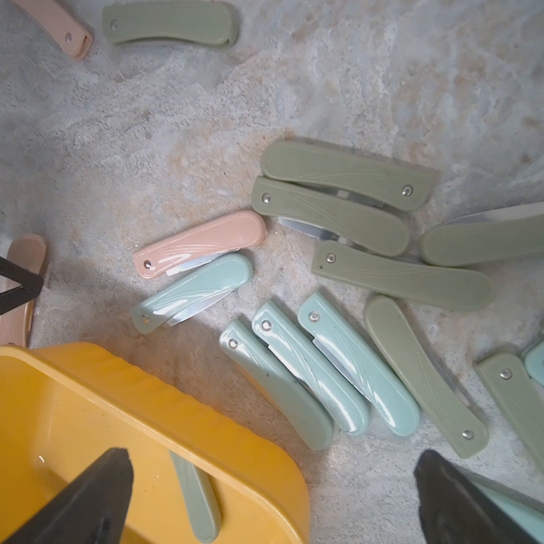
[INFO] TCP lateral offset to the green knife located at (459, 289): 11 centimeters right
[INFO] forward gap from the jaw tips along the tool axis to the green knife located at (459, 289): 9 centimeters
